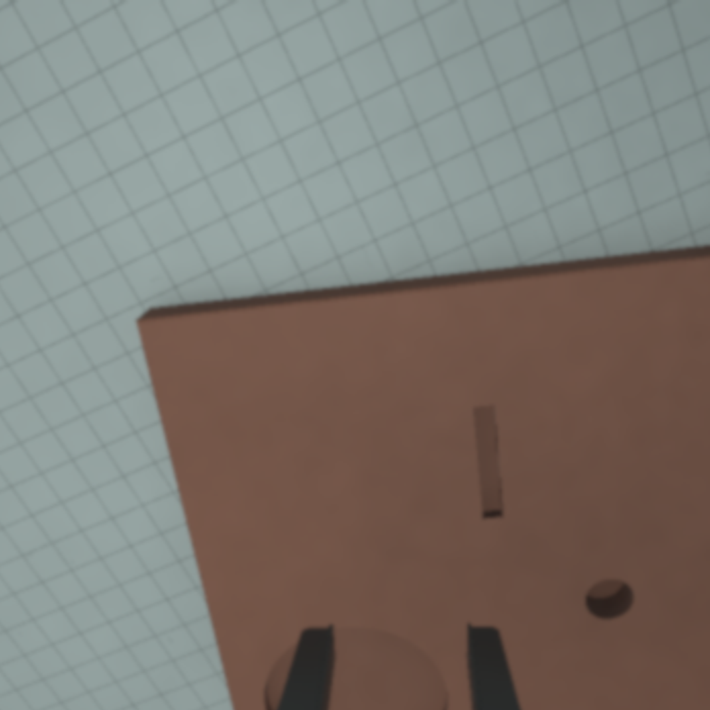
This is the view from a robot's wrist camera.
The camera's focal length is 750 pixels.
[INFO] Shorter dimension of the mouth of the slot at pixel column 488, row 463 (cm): 0.5
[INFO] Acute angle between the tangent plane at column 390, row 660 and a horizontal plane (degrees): 0
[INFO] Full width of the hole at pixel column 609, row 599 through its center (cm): 1.1
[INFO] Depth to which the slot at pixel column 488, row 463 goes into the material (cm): 0.3
